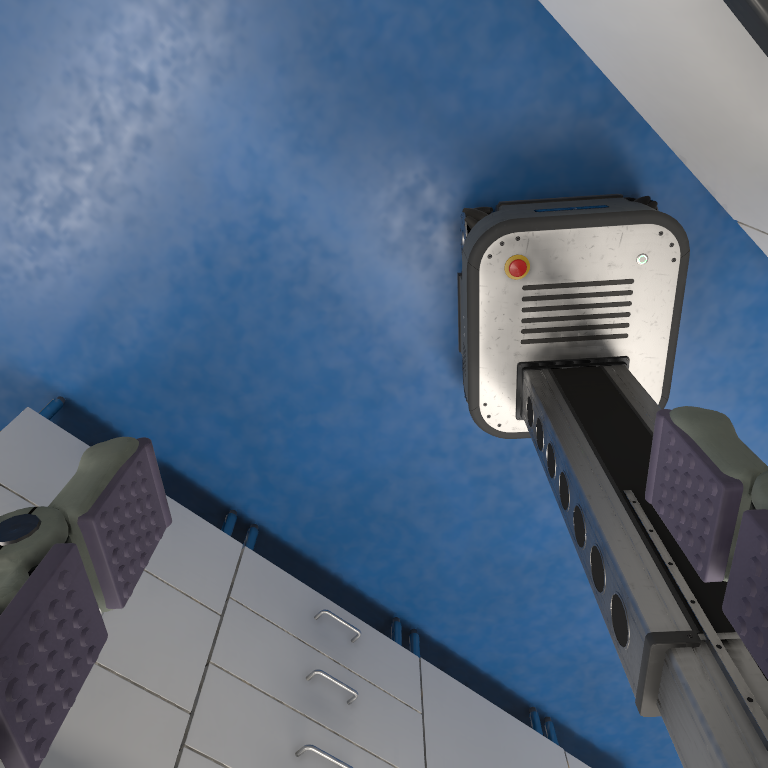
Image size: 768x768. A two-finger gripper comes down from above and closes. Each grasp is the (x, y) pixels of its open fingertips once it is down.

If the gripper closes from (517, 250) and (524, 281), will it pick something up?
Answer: Yes

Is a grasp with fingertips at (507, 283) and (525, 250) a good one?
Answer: Yes

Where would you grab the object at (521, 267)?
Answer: [[504, 276], [530, 258]]

